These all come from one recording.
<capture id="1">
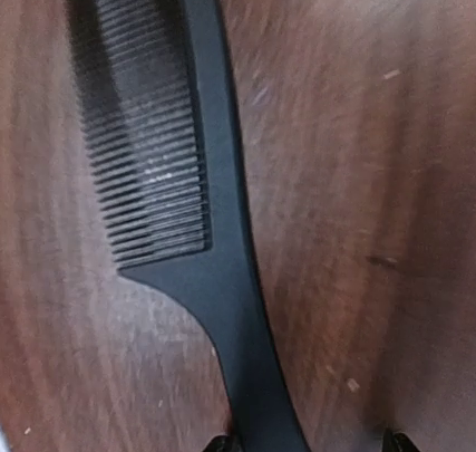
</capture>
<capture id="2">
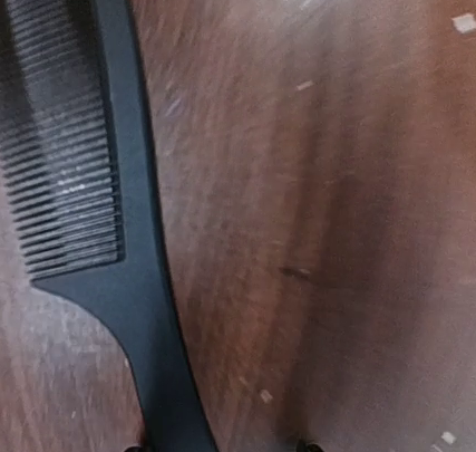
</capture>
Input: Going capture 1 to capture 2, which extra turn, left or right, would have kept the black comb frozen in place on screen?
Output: left
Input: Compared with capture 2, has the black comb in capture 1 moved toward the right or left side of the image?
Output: right
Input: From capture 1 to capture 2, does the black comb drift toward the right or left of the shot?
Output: left
